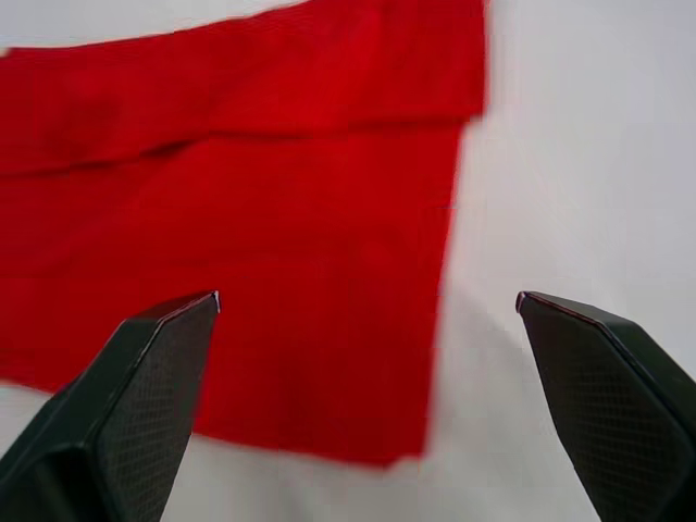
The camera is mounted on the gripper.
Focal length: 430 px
Find the distance between the point at column 622, row 427 and the camera. Report lengths in cm. Just the number.
6.5
From the camera, how far is the point at column 527, row 300? Report lengths in cm. Just the number.
9.9
Can you measure the point at column 421, row 56 to the point at column 181, row 422? Report lengths in cm. Just the number.
16.9
Estimate the distance that separates the point at column 474, row 124 and the point at column 476, row 243. Report lengths in cm. Just the number.
4.8
Find the depth of the point at column 163, row 409. Report lengths in cm. Just the number.
7.0
